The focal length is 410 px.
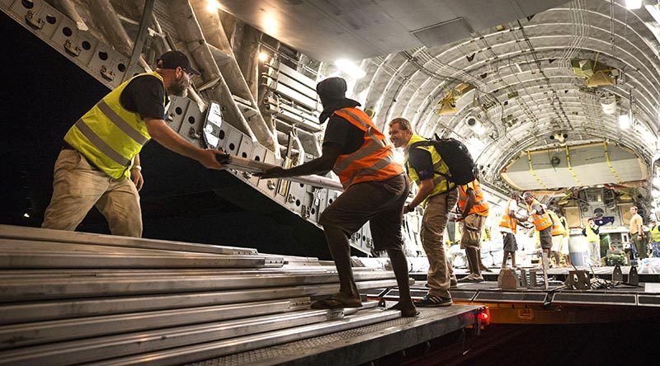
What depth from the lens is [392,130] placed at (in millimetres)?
4398

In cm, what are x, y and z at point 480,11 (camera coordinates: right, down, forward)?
(228, -259, 625)

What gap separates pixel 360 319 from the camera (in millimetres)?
2693

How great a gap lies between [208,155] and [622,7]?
9939 mm

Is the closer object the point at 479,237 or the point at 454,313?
the point at 454,313

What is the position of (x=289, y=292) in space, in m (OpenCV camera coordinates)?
(-0.27, 0.73, 2.78)

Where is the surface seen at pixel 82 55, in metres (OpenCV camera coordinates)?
(-2.56, -1.32, 4.27)

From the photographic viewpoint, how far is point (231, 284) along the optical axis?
7.97 feet

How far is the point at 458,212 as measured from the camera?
6.35 metres

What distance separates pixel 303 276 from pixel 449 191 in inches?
83.4

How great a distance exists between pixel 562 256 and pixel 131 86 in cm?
1472

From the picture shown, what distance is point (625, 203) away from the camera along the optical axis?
92.2ft

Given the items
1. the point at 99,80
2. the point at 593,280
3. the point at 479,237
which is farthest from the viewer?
the point at 479,237

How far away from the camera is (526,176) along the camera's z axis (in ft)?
68.8

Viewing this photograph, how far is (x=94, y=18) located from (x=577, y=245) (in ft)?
95.1

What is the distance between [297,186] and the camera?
7426 millimetres

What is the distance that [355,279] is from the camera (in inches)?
140

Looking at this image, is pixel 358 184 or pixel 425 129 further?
pixel 425 129

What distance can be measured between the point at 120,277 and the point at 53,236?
21.0 inches

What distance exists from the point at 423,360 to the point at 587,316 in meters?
1.89

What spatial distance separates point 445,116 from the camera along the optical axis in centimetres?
1504

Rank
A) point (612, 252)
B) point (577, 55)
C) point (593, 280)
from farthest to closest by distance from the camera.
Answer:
point (612, 252)
point (577, 55)
point (593, 280)

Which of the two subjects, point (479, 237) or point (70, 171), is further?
point (479, 237)
